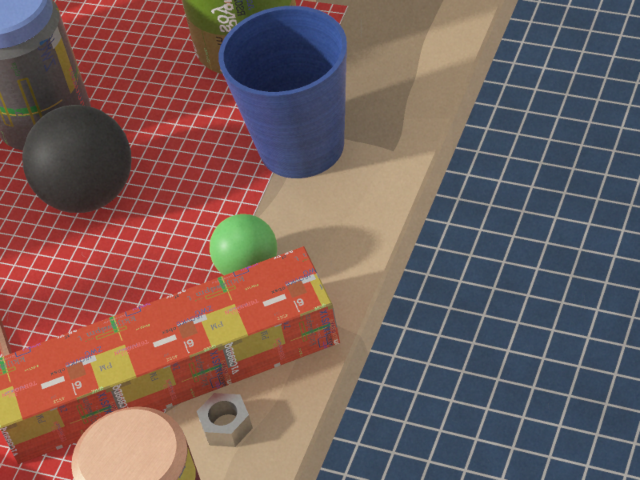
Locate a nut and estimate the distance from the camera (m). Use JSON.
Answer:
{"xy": [220, 409], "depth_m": 0.873}

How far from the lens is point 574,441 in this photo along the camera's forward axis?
5.588 ft

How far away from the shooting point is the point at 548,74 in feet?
6.775

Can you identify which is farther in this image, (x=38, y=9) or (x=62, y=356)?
(x=38, y=9)

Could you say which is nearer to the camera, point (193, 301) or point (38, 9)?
point (193, 301)

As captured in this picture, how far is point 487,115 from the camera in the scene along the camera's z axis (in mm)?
2032

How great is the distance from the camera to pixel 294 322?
871 millimetres

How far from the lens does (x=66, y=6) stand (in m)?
1.123

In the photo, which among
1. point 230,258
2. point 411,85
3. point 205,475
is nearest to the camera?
point 205,475

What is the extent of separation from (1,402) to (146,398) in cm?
7.8

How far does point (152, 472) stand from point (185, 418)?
180mm

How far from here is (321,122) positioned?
94.6cm

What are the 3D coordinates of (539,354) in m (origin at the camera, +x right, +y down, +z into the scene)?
(0.248, 0.129, 1.782)

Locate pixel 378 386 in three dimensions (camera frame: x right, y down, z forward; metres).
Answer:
(0.065, 0.165, 1.783)

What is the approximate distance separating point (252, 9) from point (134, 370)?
26.7 cm

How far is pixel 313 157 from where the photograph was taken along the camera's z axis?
3.182 ft

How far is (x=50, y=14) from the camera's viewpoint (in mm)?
970

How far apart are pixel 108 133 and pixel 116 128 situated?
1.0 centimetres
